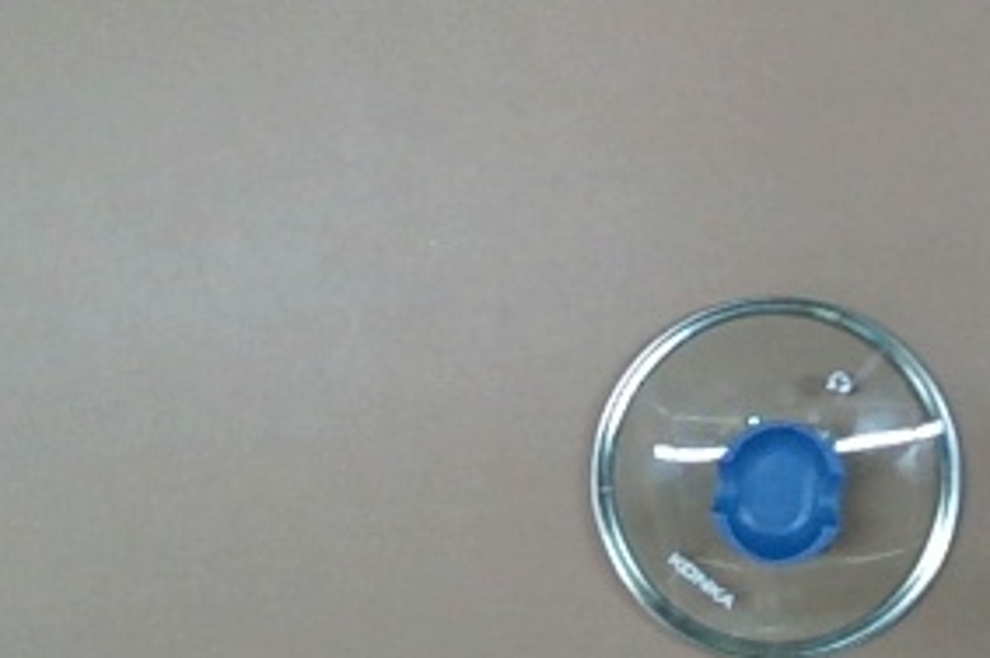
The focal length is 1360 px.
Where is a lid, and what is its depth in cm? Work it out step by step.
Pixel: (778, 456)
Endpoints: (592, 477), (960, 477)
Apparent size = 960 - 592 = 368 px
True size ≈ 17.4 cm
Distance from the camera = focal length × true size / apparent size = 1360 × 17.4 / 368 = 64.3 cm
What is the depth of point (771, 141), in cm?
65.1
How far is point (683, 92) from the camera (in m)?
0.653
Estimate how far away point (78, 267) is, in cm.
65.5
